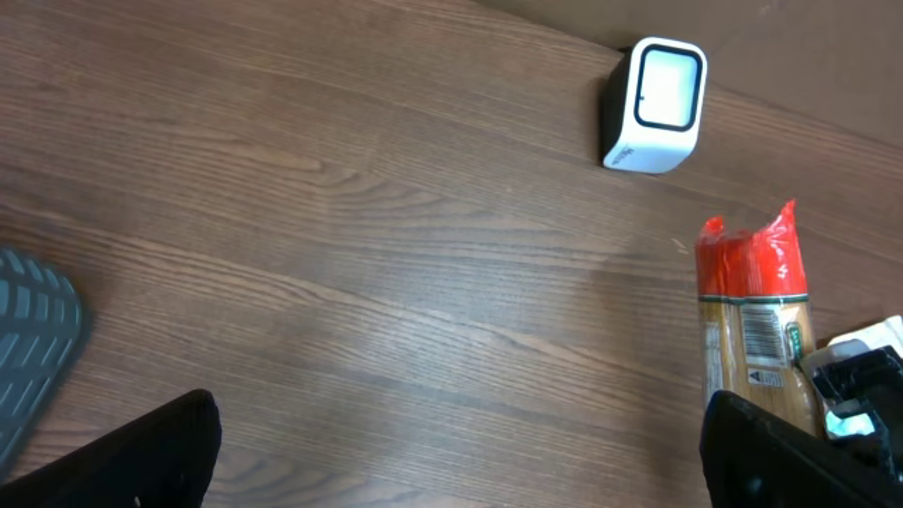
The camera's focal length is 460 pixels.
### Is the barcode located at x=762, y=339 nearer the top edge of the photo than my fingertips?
Yes.

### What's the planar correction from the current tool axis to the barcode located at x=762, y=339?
21.5 cm right and 11.9 cm down.

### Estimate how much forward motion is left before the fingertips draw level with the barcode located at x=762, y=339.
Approximately 18.8 cm.

